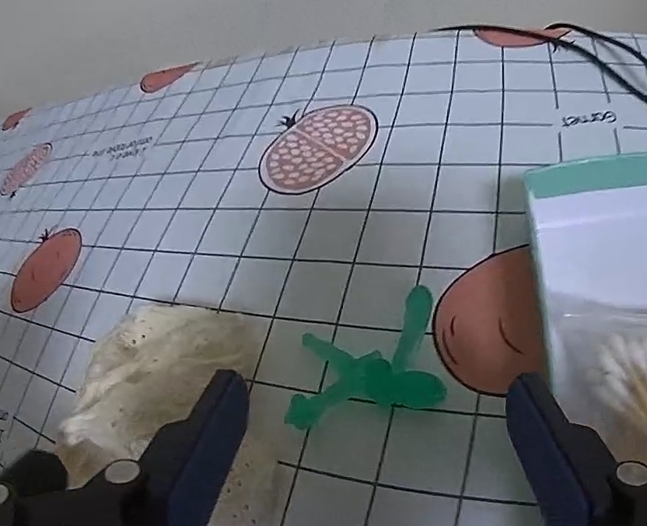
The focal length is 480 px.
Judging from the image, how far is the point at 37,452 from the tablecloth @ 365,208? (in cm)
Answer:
16.7 centimetres.
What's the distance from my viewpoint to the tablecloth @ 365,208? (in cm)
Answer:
21.7 centimetres.
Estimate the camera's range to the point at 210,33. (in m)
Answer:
0.426 metres.
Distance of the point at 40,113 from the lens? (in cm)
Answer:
46.8 centimetres.
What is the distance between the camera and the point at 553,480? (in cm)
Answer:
7.8 centimetres.
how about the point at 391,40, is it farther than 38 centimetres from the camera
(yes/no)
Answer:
No.
